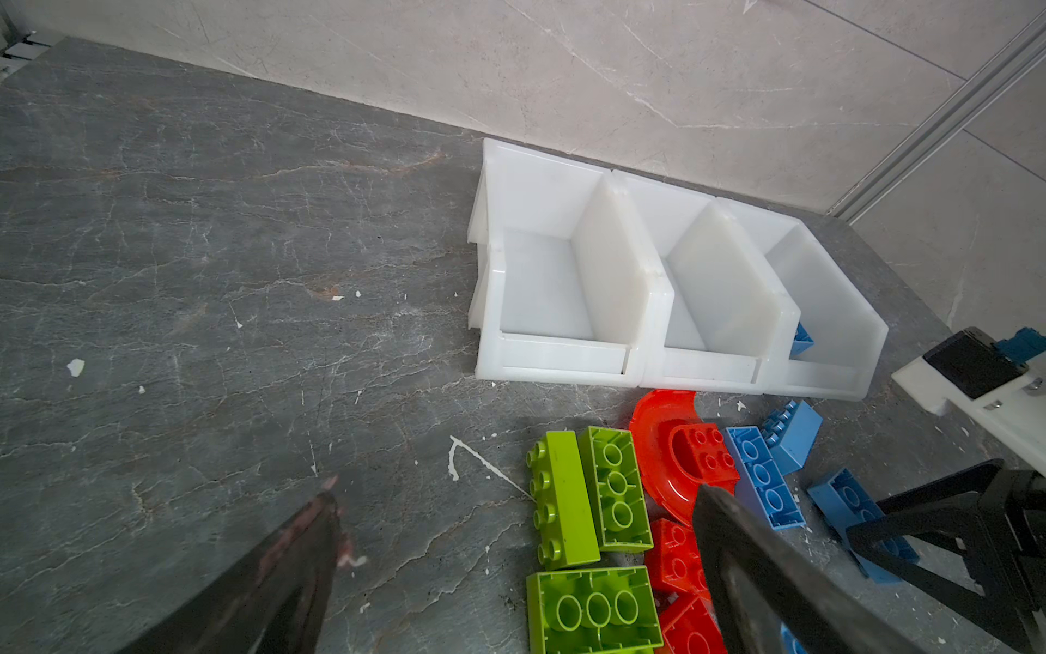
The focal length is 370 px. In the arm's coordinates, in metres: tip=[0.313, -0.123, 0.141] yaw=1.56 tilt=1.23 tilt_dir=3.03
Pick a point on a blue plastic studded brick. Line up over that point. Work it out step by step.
Blue plastic studded brick: at (760, 491)
Going straight down, the gripper lands at: (448, 599)
Gap right in the picture ≈ 0.207 m
Gap up in the picture ≈ 0.059 m
Picture right, in the arm's axes = (cos(yaw), sin(yaw)) = (cos(1.56), sin(1.56)) = (0.011, 1.000)
Picture up, in the arm's axes = (-sin(yaw), cos(yaw)) = (-1.000, 0.011)
Move = gap right · picture right + gap up · picture up = 0.207 · (0.011, 1.000) + 0.059 · (-1.000, 0.011) = (-0.057, 0.208) m
Target = tip + move = (0.313, -0.123) + (-0.057, 0.208) = (0.256, 0.085) m
Length of the move = √((-0.057)² + 0.208²) = 0.216 m
Lined up before the move (within 0.02 m)? 0.216 ≥ 0.02, so no
